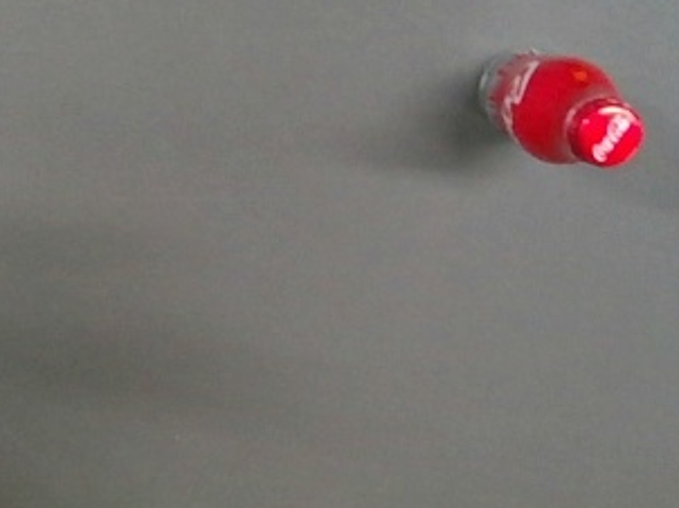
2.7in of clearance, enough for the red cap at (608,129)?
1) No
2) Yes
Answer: 2
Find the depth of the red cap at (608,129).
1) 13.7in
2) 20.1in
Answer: 1
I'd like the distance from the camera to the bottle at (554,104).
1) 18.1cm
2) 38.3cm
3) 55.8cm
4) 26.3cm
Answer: 2
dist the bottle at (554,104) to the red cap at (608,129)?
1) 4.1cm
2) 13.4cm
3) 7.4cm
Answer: 1
